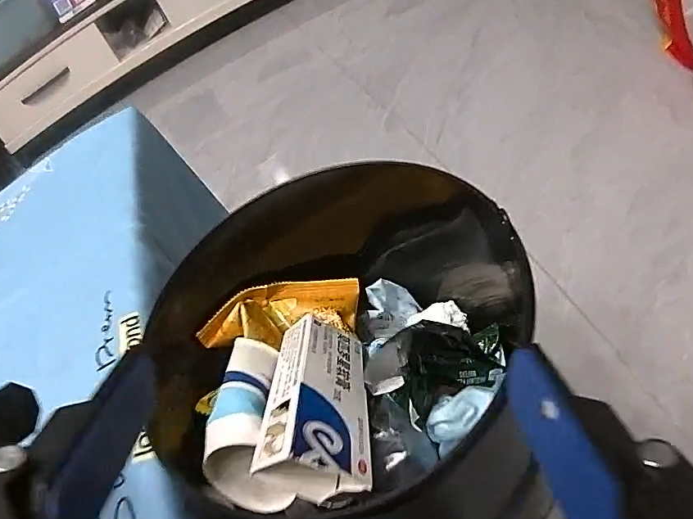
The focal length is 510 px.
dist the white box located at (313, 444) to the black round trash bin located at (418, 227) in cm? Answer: 17.2 cm
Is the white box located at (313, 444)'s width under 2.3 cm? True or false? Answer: false
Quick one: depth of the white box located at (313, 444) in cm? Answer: 20.4 cm
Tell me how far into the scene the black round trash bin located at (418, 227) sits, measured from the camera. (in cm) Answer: 33.4 cm
